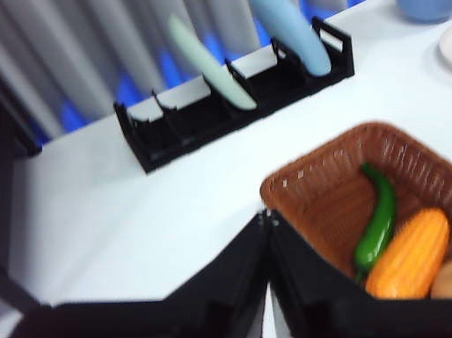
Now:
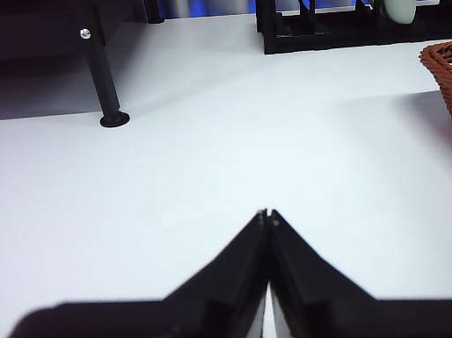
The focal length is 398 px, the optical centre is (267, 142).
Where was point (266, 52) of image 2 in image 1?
[145, 170]
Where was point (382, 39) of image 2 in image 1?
[238, 124]
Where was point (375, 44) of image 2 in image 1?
[234, 129]
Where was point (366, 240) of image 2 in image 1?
out of view
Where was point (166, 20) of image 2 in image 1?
[44, 147]
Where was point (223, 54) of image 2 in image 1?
[109, 184]
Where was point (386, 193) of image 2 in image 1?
hidden
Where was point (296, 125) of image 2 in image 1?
[185, 263]
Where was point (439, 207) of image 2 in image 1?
hidden
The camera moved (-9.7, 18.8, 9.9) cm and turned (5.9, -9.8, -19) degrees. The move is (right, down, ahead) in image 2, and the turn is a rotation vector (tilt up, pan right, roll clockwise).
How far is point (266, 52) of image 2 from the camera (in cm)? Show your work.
In image 1: (145, 170)
Lens distortion: small
Without the rotation = (145, 170) rotated by (-5.9, 9.8, 19) degrees = (206, 180)
Parallax in y = 180 - 52 = 128 px
Pixels from centre = 180 - 142 = 38 px
Depth = (focal length · move down - pixels from centre · move ahead) / parallax = (398 · 18.8 - 38 · 9.9) / 128 = (7482.4 - 376.2) / 128 = 7106.2 / 128 = 55.5 cm
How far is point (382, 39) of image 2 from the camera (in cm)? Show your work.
In image 1: (238, 124)
Lens distortion: small
Without the rotation = (238, 124) rotated by (-5.9, 9.8, 19) degrees = (306, 167)
Parallax in y = 167 - 39 = 128 px
Pixels from centre = 167 - 142 = 25 px
Depth = (focal length · move down - pixels from centre · move ahead) / parallax = (398 · 18.8 - 25 · 9.9) / 128 = (7482.4 - 247.5) / 128 = 7234.9 / 128 = 56.5 cm
